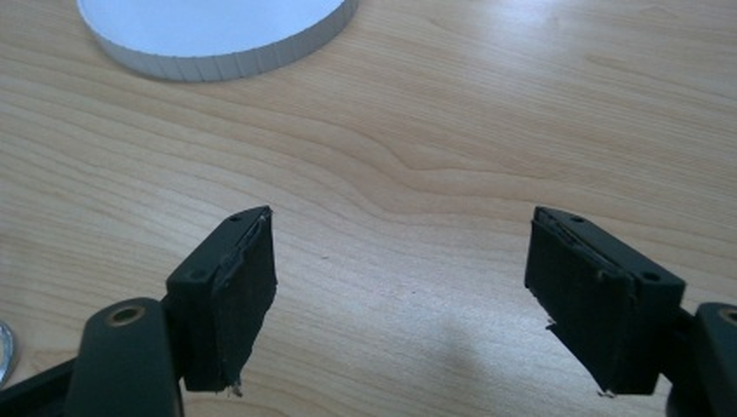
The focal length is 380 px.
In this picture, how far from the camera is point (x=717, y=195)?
I'd estimate 16.4 cm.

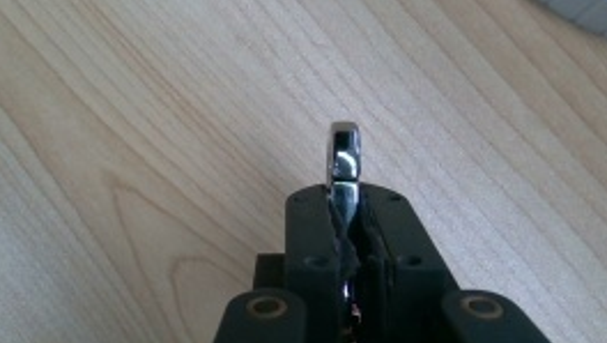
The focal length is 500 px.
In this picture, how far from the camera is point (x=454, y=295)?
I'd estimate 7.3 cm.

